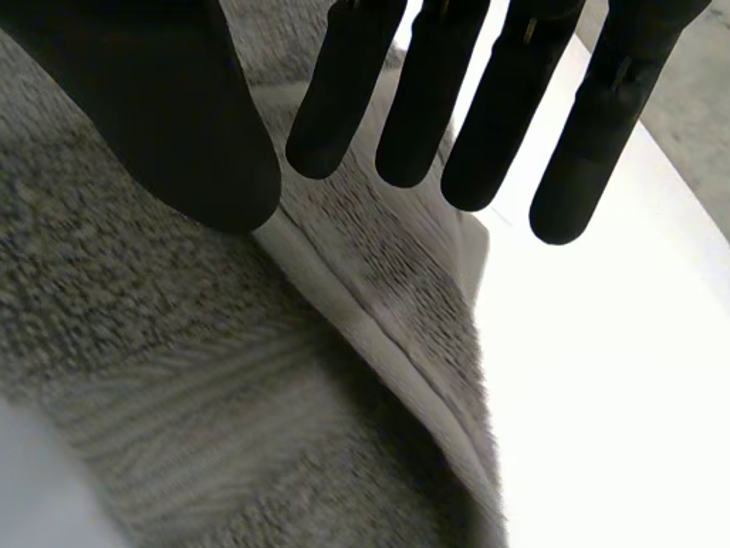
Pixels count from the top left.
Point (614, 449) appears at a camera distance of 25.8 centimetres.
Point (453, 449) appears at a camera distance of 18.9 centimetres.
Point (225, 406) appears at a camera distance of 14.8 centimetres.
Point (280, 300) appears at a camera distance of 16.8 centimetres.
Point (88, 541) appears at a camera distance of 12.0 centimetres.
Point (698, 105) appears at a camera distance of 55.2 centimetres.
